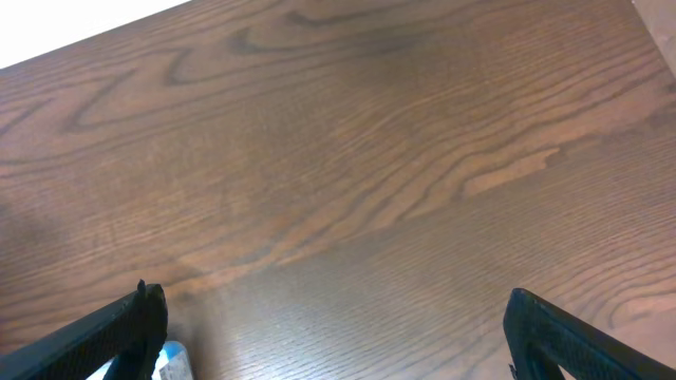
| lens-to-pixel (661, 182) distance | 0.375 m |
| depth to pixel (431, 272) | 0.373 m |
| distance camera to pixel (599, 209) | 0.374 m |
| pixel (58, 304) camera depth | 0.388 m |
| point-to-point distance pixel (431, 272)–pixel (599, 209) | 0.199 m |
